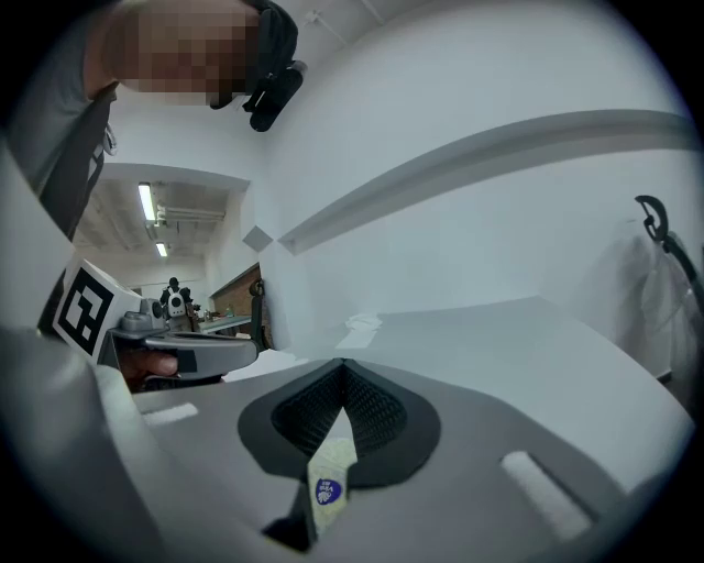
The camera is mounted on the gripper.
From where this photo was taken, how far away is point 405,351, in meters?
Approx. 0.46 m.
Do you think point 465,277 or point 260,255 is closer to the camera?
Point 465,277.
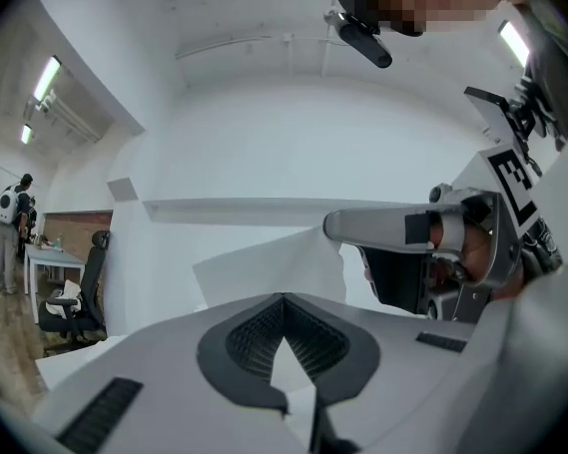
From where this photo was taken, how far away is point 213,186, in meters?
Approx. 0.99 m.
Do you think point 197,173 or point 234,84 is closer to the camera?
Point 197,173.
